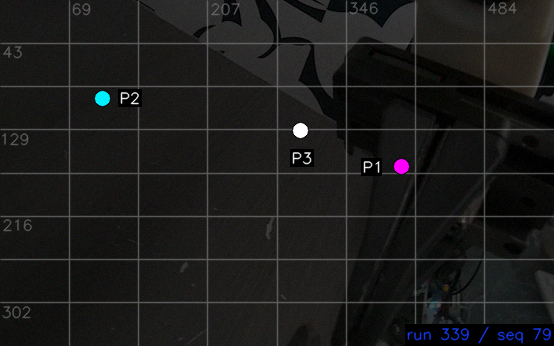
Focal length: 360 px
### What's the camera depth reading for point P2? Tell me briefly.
From the lens, point P2 is about 570 mm away.

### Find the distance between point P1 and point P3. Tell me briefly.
Measured in 3D, the distance from point P1 to point P3 is 544 mm.

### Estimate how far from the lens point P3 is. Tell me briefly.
Looking through the camera, point P3 is about 653 mm away.

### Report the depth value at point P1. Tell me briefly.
Point P1 appears at a camera distance of 115 mm.

